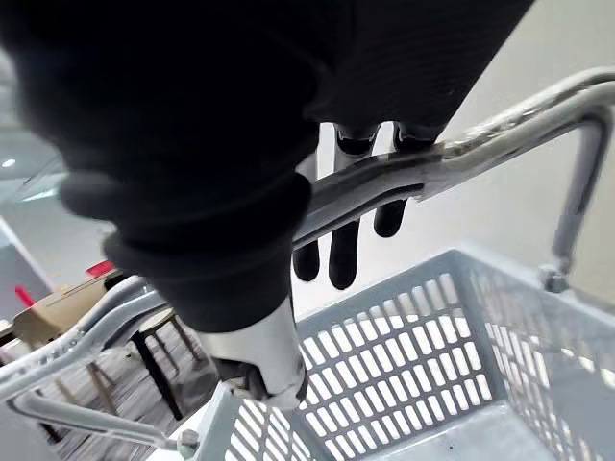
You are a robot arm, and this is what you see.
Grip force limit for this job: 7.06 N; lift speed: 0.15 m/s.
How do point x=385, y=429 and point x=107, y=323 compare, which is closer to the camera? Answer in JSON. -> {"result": "point x=107, y=323"}
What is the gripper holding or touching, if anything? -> The black fingers are around the shiny metal handle of the basket.
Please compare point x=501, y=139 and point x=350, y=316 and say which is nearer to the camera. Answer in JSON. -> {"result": "point x=501, y=139"}
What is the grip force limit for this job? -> 7.06 N
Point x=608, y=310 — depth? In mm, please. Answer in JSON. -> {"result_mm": 156}
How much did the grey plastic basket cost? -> Can't tell from the photo.
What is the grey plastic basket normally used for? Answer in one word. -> Carrying
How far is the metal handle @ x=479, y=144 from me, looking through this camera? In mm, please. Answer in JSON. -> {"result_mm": 111}
